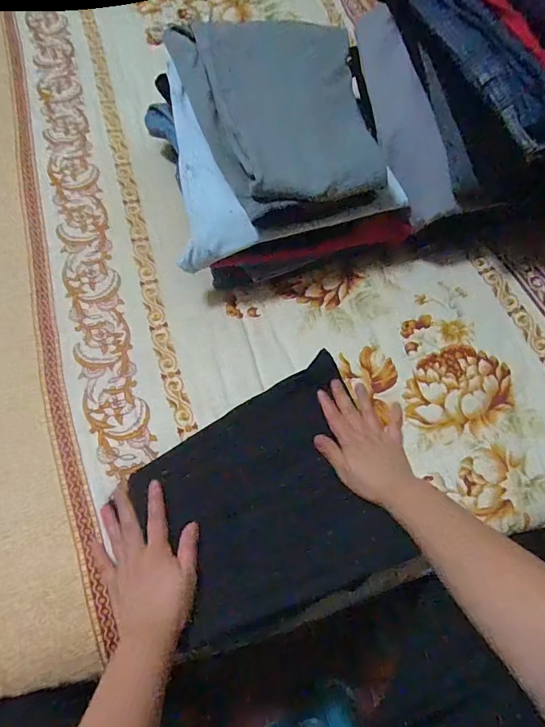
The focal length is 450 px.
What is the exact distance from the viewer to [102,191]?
2.263 feet

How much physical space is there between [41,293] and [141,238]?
0.521ft

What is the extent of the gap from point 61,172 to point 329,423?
0.564 m

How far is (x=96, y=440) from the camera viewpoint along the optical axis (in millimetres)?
528

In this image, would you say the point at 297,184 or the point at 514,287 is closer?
the point at 297,184

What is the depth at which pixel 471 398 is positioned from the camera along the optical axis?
1.843 feet

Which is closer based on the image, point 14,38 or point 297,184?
point 297,184

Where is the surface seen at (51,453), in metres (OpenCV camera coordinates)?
(-0.258, 0.105, 0.522)

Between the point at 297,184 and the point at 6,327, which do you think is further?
the point at 6,327

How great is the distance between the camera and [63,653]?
45.4cm

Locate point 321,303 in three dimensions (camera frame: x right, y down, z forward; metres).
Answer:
(0.070, -0.084, 0.631)

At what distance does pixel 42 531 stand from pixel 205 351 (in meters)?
0.278

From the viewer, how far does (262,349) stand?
1.986 feet

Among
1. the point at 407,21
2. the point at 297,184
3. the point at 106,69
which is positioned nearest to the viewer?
the point at 297,184

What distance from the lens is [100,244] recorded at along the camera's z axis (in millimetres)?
651

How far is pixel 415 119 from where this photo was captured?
0.583 m

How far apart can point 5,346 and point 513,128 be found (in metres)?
0.664

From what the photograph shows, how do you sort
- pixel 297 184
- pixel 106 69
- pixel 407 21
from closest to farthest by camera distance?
pixel 297 184 < pixel 407 21 < pixel 106 69

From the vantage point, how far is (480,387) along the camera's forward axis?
56.7 centimetres

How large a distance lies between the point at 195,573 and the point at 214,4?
1020 millimetres

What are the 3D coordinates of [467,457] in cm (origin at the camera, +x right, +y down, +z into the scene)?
(23.4, 11.2, 53.6)

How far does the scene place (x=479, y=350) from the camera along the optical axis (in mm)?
587

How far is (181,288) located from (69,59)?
53.2 centimetres
